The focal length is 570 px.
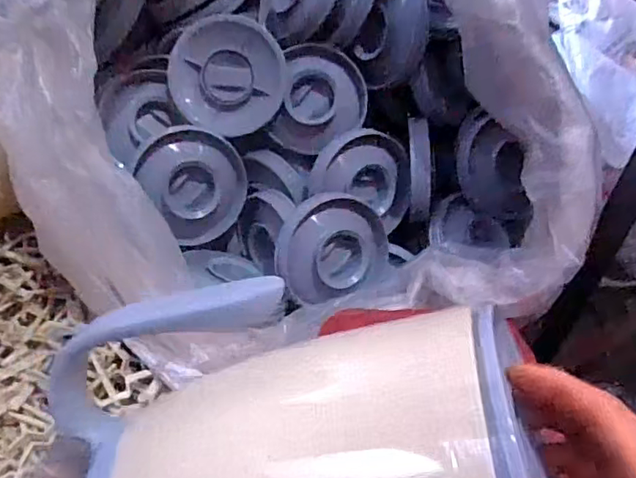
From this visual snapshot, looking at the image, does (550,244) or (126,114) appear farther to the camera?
(126,114)

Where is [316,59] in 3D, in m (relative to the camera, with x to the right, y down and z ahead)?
(-0.001, -0.219, 0.696)

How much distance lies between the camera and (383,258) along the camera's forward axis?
682 mm

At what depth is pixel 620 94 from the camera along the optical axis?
3.363 ft

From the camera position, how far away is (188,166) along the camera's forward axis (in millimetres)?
666

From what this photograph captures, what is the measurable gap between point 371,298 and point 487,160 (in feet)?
0.783

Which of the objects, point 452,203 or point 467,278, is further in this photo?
point 452,203

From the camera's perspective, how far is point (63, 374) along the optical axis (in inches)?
11.11

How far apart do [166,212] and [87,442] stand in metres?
0.398

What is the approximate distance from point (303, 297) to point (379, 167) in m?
0.186

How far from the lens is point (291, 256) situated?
635 mm

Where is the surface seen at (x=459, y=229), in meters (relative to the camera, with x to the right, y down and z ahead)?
(0.177, -0.011, 0.717)

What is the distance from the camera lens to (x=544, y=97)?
0.536 metres

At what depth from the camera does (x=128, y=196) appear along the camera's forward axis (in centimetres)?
50.3

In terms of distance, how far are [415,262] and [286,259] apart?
146mm

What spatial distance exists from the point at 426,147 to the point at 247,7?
32.5cm

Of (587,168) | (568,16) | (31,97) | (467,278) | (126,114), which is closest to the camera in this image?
(31,97)

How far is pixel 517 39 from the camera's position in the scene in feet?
1.751

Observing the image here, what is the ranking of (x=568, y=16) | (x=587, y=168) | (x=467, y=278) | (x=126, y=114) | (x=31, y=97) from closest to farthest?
(x=31, y=97), (x=587, y=168), (x=467, y=278), (x=126, y=114), (x=568, y=16)

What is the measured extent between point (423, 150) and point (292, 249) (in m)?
0.204

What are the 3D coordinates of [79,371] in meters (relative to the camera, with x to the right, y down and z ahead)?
(-0.119, 0.066, 0.286)

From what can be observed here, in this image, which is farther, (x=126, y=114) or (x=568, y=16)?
(x=568, y=16)

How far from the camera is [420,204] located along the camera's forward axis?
70.6cm
